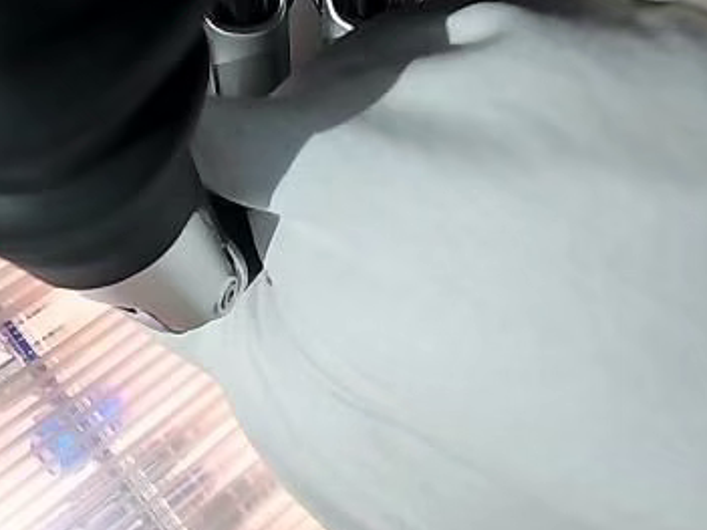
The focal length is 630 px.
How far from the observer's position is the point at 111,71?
6.0 cm

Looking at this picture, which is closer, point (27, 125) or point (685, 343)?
point (27, 125)

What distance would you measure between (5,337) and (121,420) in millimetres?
288

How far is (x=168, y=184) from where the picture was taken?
0.247 feet

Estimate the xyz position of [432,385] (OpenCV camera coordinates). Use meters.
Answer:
(0.010, 0.016, 0.086)

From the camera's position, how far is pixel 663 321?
0.088 m

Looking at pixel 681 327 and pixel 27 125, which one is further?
pixel 681 327

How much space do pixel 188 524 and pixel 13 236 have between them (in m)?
1.342

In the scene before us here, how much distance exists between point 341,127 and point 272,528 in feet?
4.536

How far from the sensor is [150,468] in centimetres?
125.1

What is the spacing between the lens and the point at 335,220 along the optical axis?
0.087 metres

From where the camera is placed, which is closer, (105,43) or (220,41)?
(105,43)

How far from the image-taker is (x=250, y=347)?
10.2cm

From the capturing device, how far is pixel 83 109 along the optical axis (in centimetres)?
6.0

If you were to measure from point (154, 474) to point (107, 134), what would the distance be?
52.29 inches

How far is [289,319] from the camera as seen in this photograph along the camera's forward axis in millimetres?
94

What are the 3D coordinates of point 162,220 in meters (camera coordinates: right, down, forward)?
(-0.024, -0.006, 0.076)

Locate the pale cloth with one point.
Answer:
[605, 325]
